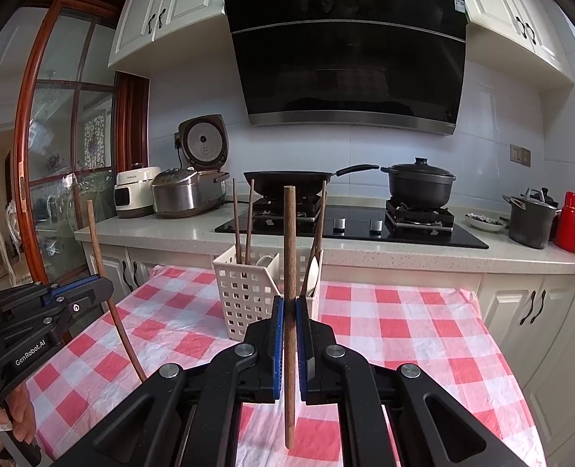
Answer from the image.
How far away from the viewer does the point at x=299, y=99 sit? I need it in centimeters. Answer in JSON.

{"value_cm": 86.5}

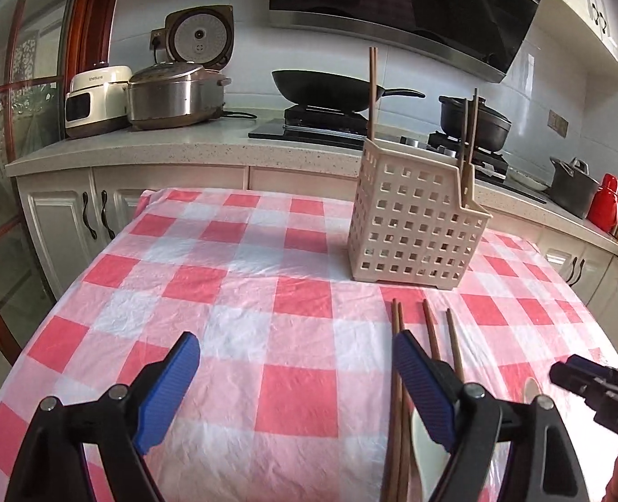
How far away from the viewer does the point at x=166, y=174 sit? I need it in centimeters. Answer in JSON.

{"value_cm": 47.8}

